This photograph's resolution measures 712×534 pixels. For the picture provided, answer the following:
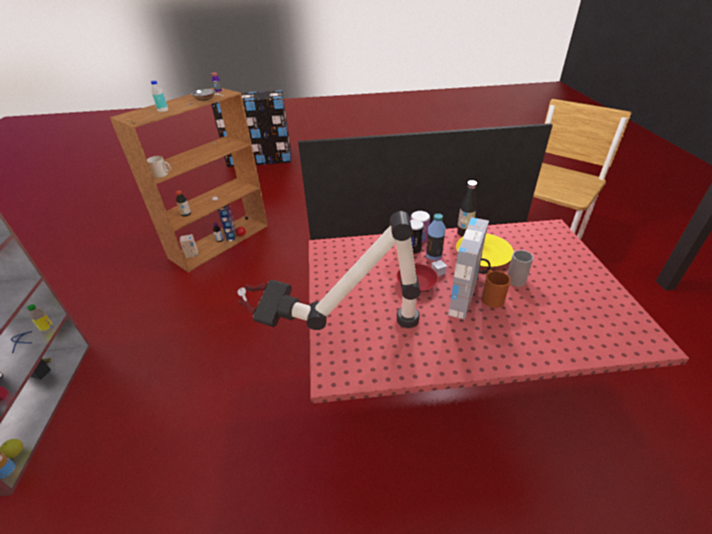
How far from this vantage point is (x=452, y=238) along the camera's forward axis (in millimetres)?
1665

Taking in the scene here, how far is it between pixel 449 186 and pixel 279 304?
1112mm

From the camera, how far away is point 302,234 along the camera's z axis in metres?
2.878

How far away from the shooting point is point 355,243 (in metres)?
1.658

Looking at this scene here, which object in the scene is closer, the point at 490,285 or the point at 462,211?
the point at 490,285

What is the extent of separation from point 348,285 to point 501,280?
0.564 meters

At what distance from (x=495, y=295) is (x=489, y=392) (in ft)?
2.394

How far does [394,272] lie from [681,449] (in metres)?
1.353

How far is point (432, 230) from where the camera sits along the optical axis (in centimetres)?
148.2

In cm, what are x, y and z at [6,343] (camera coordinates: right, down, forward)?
(-157.7, 34.8, 182.8)

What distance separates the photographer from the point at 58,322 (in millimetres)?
1922

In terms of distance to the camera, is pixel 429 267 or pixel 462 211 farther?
pixel 462 211

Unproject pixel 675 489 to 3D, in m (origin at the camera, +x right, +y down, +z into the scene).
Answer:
(1.184, 0.822, 1.498)

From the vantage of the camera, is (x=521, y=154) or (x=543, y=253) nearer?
(x=543, y=253)

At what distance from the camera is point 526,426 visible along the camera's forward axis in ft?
5.597

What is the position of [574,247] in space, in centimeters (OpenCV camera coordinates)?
(85.6, -7.5, 158.6)

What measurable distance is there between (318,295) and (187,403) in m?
0.926

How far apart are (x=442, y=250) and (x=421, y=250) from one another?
0.291 ft

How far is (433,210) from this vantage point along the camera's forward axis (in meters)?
1.983

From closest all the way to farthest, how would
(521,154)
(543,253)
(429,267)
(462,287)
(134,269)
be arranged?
(462,287)
(429,267)
(543,253)
(521,154)
(134,269)

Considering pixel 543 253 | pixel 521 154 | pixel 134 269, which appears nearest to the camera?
pixel 543 253

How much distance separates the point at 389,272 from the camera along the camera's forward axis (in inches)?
59.29

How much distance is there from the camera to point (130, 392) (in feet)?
6.249
